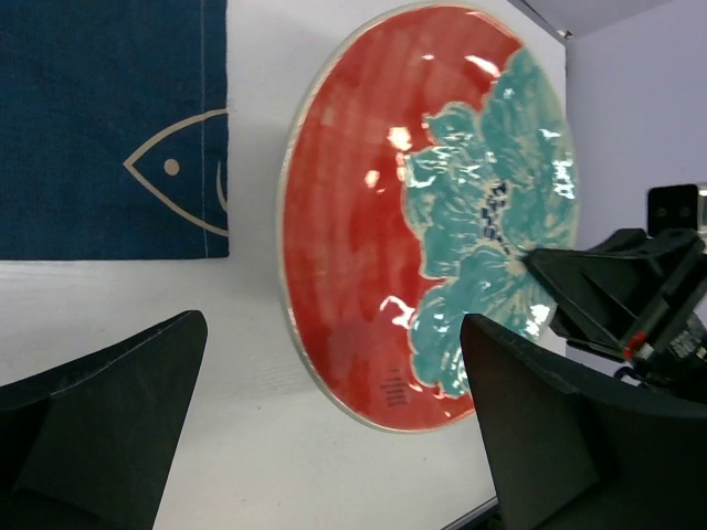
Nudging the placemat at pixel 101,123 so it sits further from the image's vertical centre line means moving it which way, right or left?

left

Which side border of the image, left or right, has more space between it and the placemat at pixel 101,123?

right

